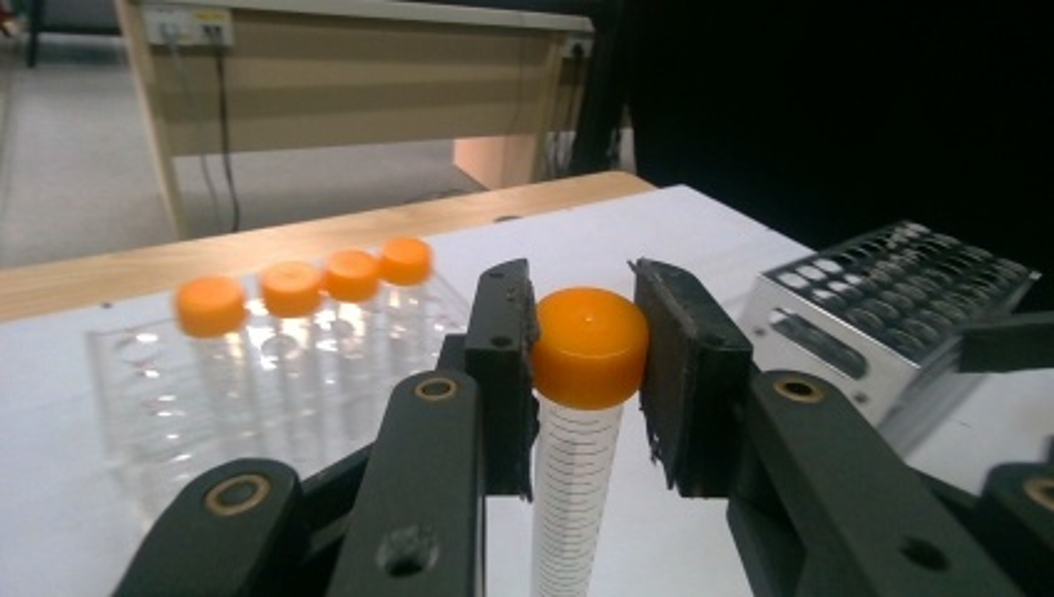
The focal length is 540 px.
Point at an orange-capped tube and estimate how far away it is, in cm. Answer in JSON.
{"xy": [292, 279], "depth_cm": 18.8}
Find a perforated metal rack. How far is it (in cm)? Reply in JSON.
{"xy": [858, 312], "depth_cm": 32.6}
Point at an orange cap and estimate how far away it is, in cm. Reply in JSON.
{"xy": [590, 349], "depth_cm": 9.7}
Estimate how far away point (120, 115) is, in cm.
237.9
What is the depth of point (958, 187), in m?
0.900
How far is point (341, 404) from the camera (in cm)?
22.5
